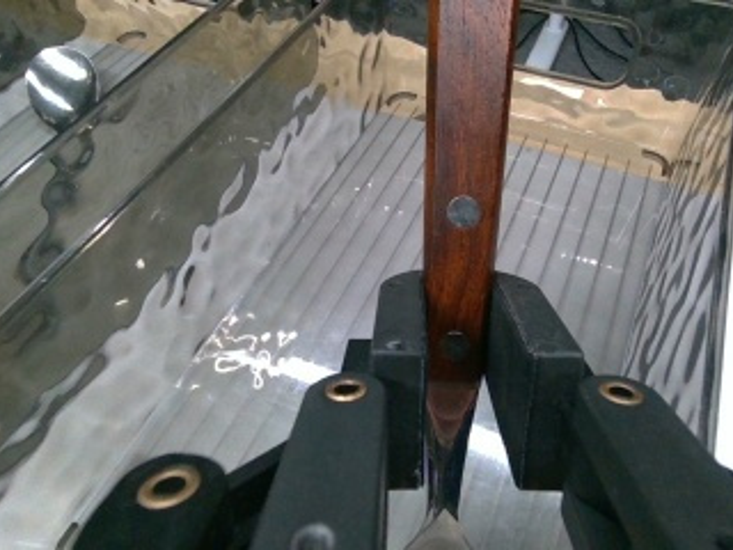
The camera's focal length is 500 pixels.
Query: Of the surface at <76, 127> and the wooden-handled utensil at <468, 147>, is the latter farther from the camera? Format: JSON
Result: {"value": false}
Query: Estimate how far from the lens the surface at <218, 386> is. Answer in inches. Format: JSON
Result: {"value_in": 7.4}
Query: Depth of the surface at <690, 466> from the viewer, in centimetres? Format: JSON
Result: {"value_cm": 5.2}
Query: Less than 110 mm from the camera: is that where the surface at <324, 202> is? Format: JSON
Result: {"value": false}
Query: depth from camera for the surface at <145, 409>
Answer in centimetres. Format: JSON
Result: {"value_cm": 17.9}
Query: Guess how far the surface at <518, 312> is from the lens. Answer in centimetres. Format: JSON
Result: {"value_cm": 8.1}
